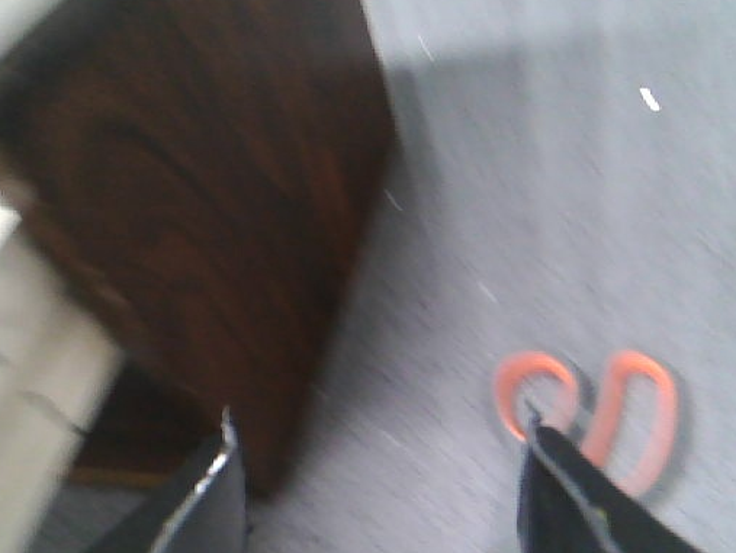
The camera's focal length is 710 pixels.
Please tell me the depth of point (550,112) as seen from the camera.
The z-distance from the camera to point (550,112) is 405 mm.

Can you tell how far point (347,182) is from the camera?
The z-distance from the camera to point (347,182) is 363 mm.

For this image, determine the depth of point (590,238).
The range from the camera to point (590,238) is 341 mm.

How far back from the lens is point (254,488)?
The distance between the lens and point (254,488) is 299 mm.

How far is point (243,331) from where the picture was taken?
The distance between the lens and point (243,331) is 282 mm.

How far do you reckon point (243,331) is from point (590,238)?
From point (243,331) to point (590,238) it is 172 mm.

Give me the depth of point (606,523).
From the lens, point (606,523) is about 81 mm away.

